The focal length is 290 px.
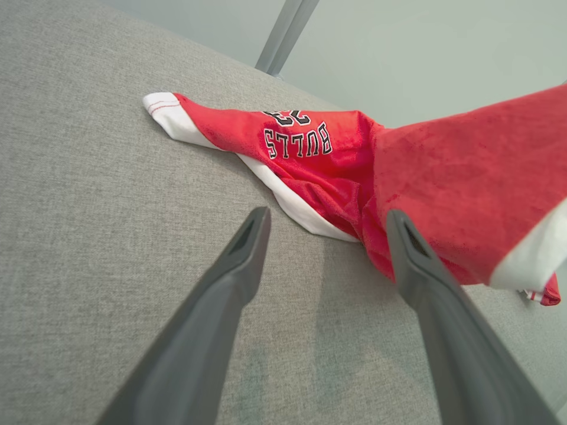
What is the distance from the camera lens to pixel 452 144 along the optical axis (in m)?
0.145

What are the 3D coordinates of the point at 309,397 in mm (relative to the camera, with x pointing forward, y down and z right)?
(155, 100, 14)

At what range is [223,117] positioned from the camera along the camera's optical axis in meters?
0.203

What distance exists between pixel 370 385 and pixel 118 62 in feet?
0.967

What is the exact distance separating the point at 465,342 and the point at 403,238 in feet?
0.109

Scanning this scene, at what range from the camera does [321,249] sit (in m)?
0.212

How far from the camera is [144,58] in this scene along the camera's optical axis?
0.251m

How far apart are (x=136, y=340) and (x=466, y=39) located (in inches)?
36.64

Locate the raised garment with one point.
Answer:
(469,176)

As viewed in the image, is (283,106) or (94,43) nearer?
(94,43)

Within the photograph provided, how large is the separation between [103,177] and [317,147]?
0.461 ft

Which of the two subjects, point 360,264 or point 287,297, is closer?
point 287,297

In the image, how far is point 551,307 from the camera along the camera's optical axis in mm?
385

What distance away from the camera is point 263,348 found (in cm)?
15.6

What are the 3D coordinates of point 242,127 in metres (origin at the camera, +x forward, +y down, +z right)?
(0.200, -0.059, -0.028)

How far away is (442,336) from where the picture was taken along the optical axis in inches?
2.45

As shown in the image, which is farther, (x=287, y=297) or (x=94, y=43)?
(x=94, y=43)

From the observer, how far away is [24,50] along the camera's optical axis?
0.192 m
